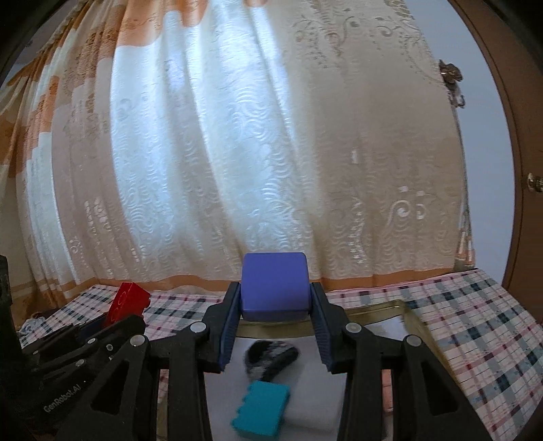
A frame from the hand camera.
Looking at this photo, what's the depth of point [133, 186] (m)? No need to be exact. It's 0.39m away.
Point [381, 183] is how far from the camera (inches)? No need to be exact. The camera is 12in from point [381, 183].
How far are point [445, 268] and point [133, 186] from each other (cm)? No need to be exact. approx 72cm
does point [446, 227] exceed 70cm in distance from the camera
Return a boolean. false
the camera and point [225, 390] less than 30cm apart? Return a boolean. true
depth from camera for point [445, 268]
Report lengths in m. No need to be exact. Roughly 0.33m from the viewpoint.
